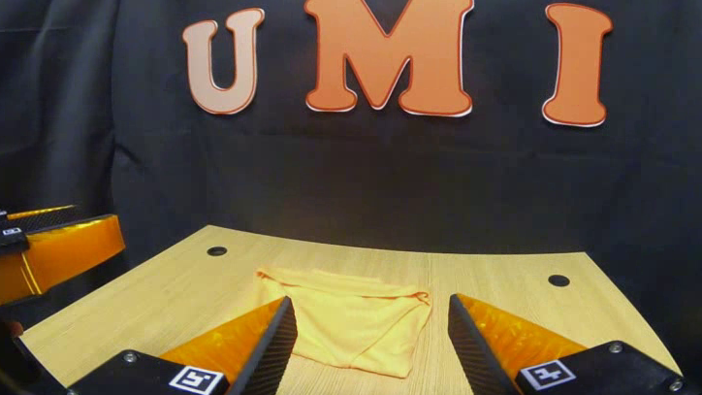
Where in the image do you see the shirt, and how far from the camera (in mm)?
(352, 324), 476 mm

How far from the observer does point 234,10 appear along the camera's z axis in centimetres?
61.0

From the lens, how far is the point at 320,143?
2.303 feet

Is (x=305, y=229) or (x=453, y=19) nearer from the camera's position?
(x=453, y=19)

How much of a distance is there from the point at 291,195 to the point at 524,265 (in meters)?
0.609

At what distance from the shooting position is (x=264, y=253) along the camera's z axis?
2.454 ft

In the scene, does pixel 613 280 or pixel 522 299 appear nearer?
pixel 522 299

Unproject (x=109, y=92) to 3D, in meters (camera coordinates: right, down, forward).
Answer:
(-0.744, -0.331, 0.679)

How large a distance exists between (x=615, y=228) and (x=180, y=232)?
1.296 meters

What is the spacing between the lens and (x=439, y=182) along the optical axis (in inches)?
26.53

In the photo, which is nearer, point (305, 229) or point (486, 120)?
point (486, 120)

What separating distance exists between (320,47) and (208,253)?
622mm

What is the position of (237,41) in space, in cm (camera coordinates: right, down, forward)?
(-28.7, -42.5, 63.7)

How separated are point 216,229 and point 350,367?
67.5 cm

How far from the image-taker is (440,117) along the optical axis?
0.608 metres

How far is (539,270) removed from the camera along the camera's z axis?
60.6cm

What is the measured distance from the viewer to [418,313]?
505mm

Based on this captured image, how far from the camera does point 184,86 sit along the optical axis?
75.3 centimetres
